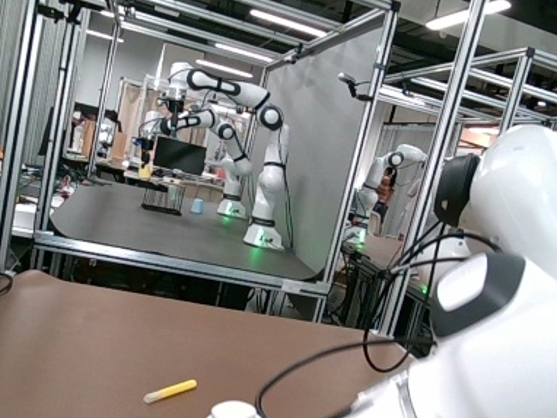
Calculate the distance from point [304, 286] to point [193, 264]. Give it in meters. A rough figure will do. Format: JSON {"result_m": 0.5}
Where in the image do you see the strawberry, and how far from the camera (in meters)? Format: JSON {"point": null, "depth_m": null}
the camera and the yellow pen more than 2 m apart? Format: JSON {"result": false}
